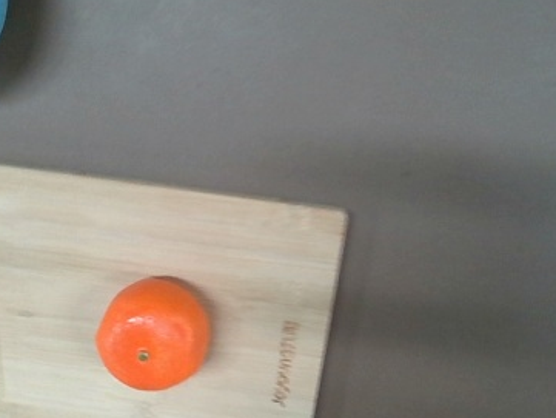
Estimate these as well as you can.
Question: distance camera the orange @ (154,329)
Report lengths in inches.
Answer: 15.2 in

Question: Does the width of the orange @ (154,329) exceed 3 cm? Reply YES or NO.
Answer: YES

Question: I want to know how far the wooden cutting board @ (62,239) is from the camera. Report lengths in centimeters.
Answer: 42.7 cm

